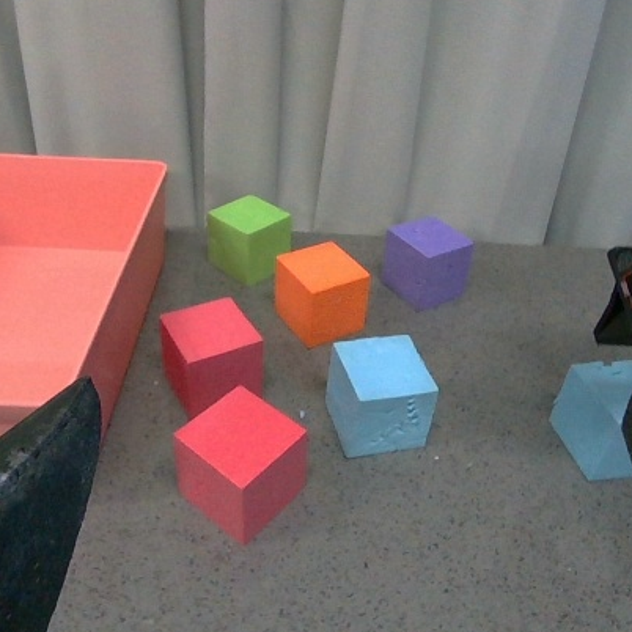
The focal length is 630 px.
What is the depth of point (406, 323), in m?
0.591
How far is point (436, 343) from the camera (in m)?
0.569
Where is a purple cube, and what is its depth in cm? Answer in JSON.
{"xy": [428, 255], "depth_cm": 57.8}
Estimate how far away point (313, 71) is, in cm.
64.5
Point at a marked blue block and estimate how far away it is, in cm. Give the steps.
Location: (382, 395)
Endpoints: (374, 338), (390, 450)
Apparent size = √((390 - 374)² + (450 - 338)²) = 113 px
True size ≈ 8.1 cm
Distance from the camera = focal length × true size / apparent size = 630 × 8.1 / 113 = 45.2 cm
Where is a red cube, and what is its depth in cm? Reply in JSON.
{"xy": [242, 451], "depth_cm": 37.5}
